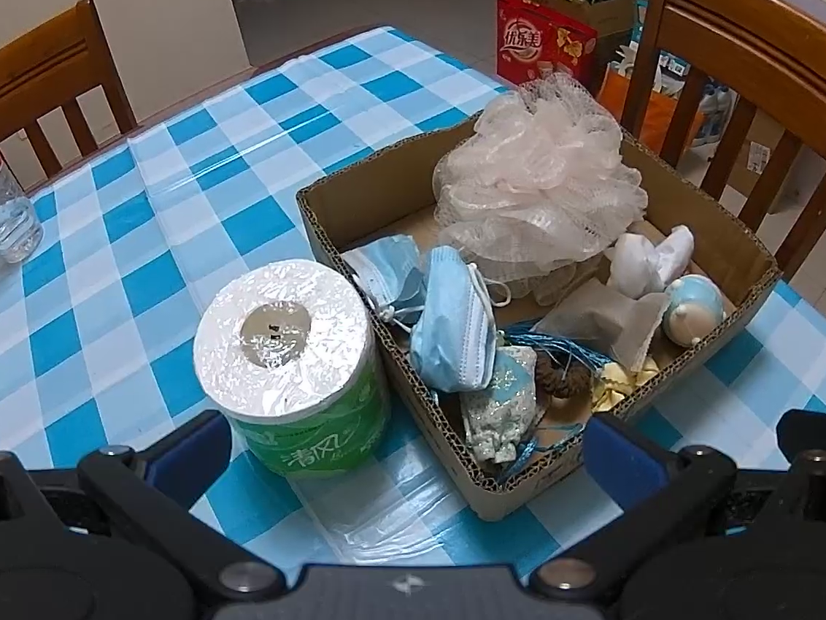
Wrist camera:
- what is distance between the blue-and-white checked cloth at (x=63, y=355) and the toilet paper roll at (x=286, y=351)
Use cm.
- 28.1 centimeters
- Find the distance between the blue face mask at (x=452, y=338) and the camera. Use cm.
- 30.3 centimeters
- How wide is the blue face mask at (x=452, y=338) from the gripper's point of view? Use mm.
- 43 millimeters
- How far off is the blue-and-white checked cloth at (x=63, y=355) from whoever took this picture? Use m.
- 0.413 meters
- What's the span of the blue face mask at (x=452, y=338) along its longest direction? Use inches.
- 3.4 inches
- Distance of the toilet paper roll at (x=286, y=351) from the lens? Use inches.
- 10.9 inches
